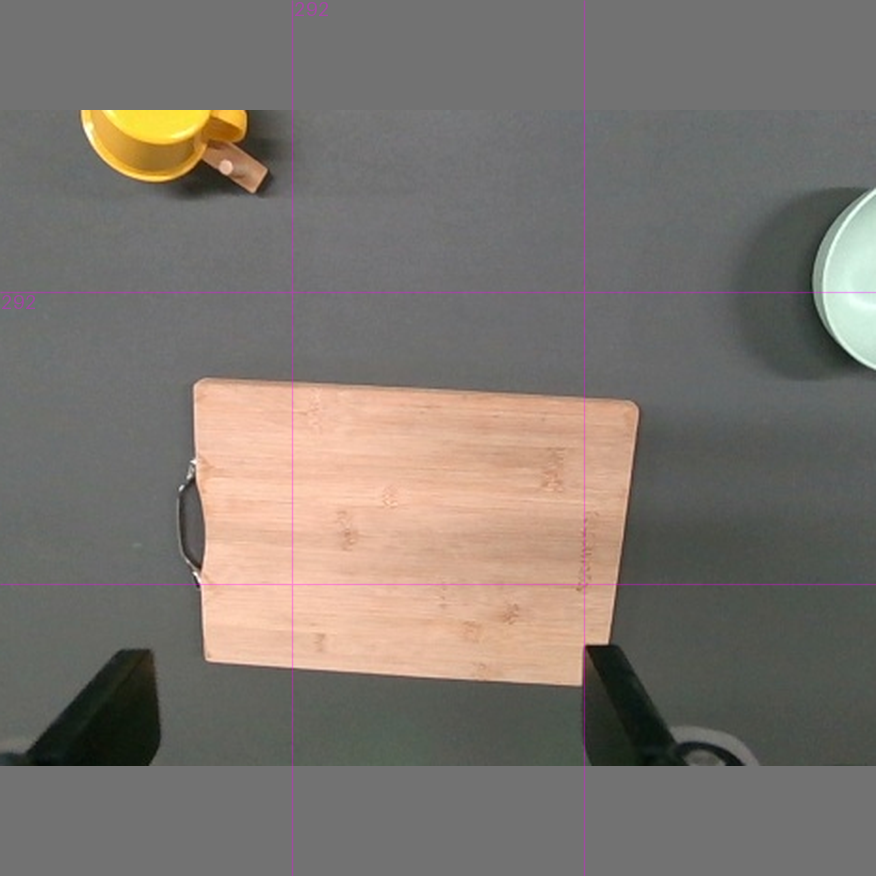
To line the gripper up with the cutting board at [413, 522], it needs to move 0.6 cm right.
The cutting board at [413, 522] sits 56.8 cm from the camera.
